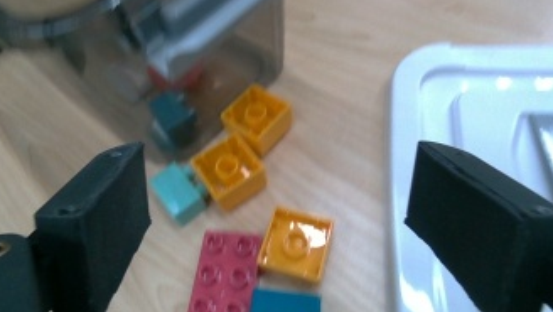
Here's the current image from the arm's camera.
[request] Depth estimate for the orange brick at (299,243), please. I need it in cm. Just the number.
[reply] 19
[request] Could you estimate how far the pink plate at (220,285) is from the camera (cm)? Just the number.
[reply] 18
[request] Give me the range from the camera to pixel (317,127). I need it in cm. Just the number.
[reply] 24
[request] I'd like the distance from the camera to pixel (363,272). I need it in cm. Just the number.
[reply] 19
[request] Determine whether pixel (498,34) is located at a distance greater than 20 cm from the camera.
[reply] yep
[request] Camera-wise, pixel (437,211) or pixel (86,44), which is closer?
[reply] pixel (437,211)
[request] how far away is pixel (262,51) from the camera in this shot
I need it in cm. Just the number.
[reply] 23
